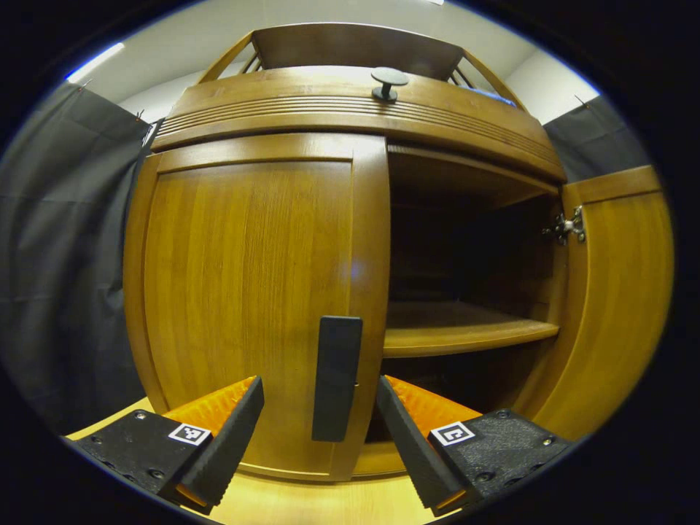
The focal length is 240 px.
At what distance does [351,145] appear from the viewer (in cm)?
18.2

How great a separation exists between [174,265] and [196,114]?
20.3 cm

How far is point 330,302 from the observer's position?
179 mm

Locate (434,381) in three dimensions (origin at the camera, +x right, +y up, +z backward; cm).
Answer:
(24.2, -36.5, -53.3)

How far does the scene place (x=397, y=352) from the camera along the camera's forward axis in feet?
0.631

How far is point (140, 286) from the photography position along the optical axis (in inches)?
6.36

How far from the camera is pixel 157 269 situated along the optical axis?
0.165 metres

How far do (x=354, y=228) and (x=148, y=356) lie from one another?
26.0cm

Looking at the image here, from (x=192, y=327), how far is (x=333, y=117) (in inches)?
10.09

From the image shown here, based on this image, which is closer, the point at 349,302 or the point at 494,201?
the point at 349,302

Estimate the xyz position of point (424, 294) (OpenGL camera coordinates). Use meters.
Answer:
(0.177, -0.086, -0.527)

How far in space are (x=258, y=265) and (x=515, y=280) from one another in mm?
379

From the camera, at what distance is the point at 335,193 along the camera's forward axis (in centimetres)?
18.1

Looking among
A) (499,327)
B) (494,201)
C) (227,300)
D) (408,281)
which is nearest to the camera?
(227,300)

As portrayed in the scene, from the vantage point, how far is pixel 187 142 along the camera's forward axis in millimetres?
171

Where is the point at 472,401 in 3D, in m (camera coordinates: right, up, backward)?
(0.280, -0.339, -0.374)

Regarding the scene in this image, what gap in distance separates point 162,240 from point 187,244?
1.24 inches

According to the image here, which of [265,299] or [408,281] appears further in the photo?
[408,281]

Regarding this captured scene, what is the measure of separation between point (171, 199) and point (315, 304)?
17.7cm

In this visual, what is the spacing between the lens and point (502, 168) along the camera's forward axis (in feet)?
0.678

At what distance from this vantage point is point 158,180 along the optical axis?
0.166 meters

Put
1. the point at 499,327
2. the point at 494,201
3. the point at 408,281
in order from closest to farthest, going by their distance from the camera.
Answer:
1. the point at 499,327
2. the point at 494,201
3. the point at 408,281

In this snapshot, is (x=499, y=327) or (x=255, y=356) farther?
(x=499, y=327)
